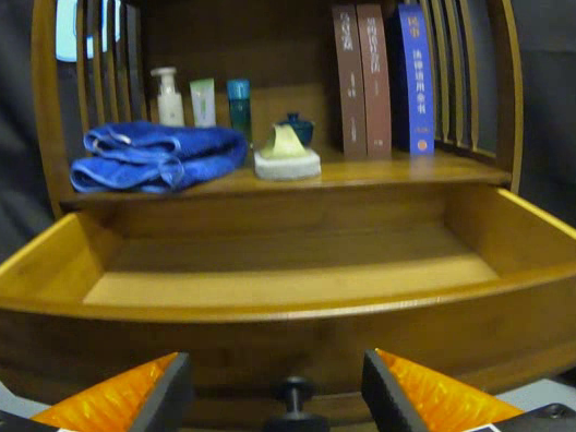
<question>Depth of the countertop at (x=400, y=174) from the viewer?
a) 614 millimetres
b) 377 millimetres</question>
<answer>b) 377 millimetres</answer>
<question>What's the straight distance from point (x=565, y=300) over to the pale soap dish at (x=287, y=155)?
a) 799 millimetres
b) 188 millimetres
c) 304 millimetres
d) 493 millimetres</question>
<answer>c) 304 millimetres</answer>
<question>I'd like the distance from the camera to point (x=315, y=259).
a) 430 millimetres
b) 636 millimetres</question>
<answer>a) 430 millimetres</answer>
<question>Tell me the distance between the camera and the pale soap dish at (x=287, y=155).
a) 779 millimetres
b) 542 millimetres
c) 1119 millimetres
d) 377 millimetres</question>
<answer>d) 377 millimetres</answer>
<question>How far is the wooden drawer at (x=291, y=288) from me, looking through this camera?
a) 373 millimetres
b) 110 millimetres
c) 202 millimetres</question>
<answer>a) 373 millimetres</answer>
<question>Would you say the folded blue towel at (x=157, y=156) sits under 200 millimetres away from the camera?
a) Yes
b) No</question>
<answer>b) No</answer>
<question>Please give distance of the wooden drawer at (x=291, y=288) from the folded blue towel at (x=157, y=156).
a) 415 millimetres
b) 64 millimetres
c) 119 millimetres
d) 222 millimetres</question>
<answer>d) 222 millimetres</answer>
